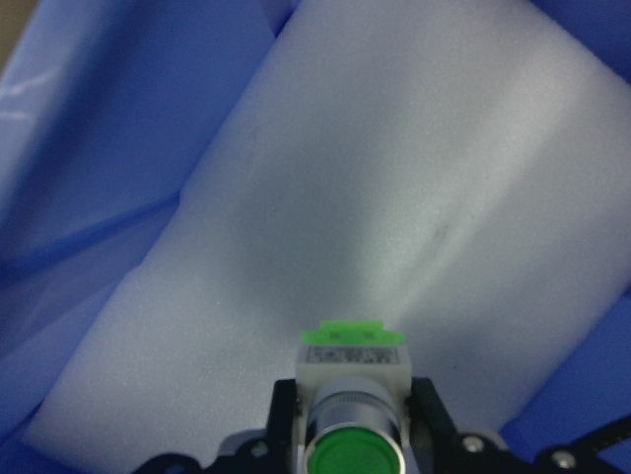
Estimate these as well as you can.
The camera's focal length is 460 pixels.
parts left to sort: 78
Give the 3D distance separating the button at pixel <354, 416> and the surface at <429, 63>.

around 15.1 cm

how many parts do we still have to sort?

there are 78 parts left to sort.

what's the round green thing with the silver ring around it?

it looks like a push button.

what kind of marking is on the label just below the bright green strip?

it has a dark, blocky printed pattern that looks like a small code.

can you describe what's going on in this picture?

a dark gripper at the bottom edge is holding a small pale part with a round green front. below it is a wide white sheet that looks like foam, surrounded by shiny blue material.

